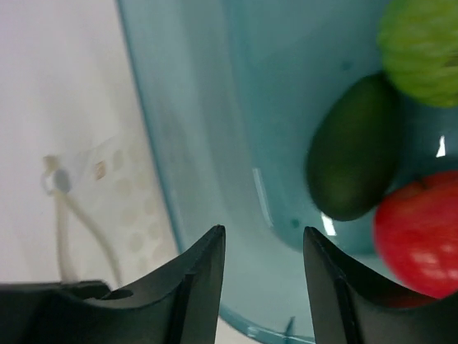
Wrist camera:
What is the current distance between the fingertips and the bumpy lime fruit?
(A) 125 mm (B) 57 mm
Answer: A
